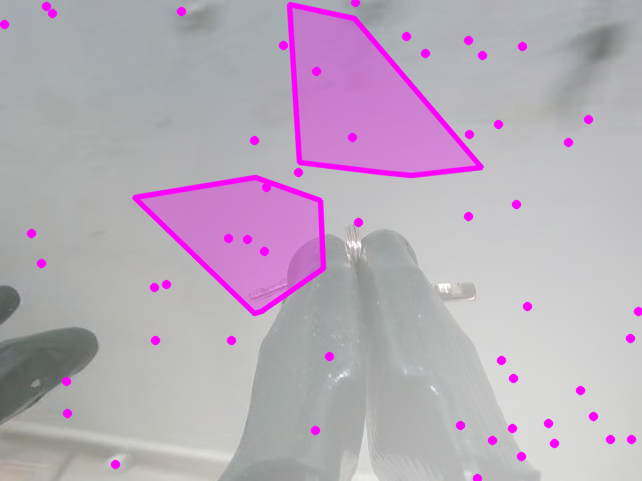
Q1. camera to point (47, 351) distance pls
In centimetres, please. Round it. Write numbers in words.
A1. Seventeen centimetres

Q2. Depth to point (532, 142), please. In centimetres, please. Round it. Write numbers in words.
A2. Forty-eight centimetres

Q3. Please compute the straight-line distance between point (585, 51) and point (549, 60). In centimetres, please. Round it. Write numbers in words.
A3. Three centimetres

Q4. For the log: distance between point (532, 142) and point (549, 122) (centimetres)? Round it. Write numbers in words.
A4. Three centimetres

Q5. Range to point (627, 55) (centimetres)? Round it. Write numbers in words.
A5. Forty-two centimetres

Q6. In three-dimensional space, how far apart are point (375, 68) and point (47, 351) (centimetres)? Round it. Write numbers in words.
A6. Forty-four centimetres

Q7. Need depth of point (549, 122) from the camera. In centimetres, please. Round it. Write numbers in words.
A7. Forty-seven centimetres

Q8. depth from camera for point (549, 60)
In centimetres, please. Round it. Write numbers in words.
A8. Forty-four centimetres

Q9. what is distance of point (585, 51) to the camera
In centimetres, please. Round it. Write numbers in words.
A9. Forty-three centimetres

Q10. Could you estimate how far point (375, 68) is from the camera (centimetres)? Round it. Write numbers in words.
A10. Forty-nine centimetres

